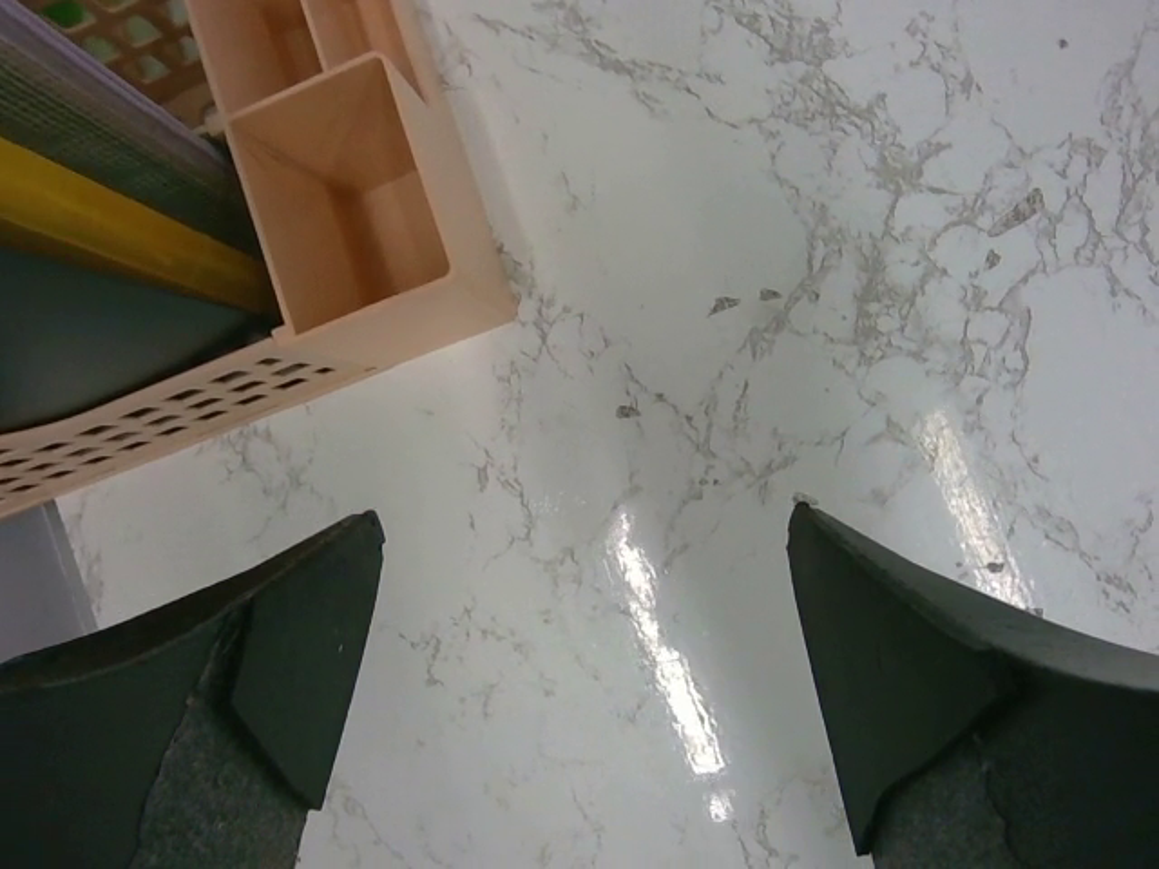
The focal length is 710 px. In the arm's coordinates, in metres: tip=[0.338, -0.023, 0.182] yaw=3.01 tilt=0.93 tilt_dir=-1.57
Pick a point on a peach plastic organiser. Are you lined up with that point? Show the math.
Peach plastic organiser: at (332, 104)
Going straight down, the gripper lands at: (653, 493)
Offset right in the image ≈ -0.109 m
Offset up in the image ≈ 0.145 m
Image right, in the arm's axes = (cos(yaw), sin(yaw)) = (cos(3.01), sin(3.01)) = (-0.991, 0.131)
Image up, in the arm's axes = (-sin(yaw), cos(yaw)) = (-0.131, -0.991)
Move = offset right × image right + offset up × image up = -0.109 × (-0.991, 0.131) + 0.145 × (-0.131, -0.991) = (0.089, -0.158) m
Goal = tip + move = (0.338, -0.023) + (0.089, -0.158) = (0.427, -0.181) m
Length of the move = √(0.089² + (-0.158)²) = 0.181 m
Lined up (within 0.02 m)? 0.181 ≥ 0.02, so no
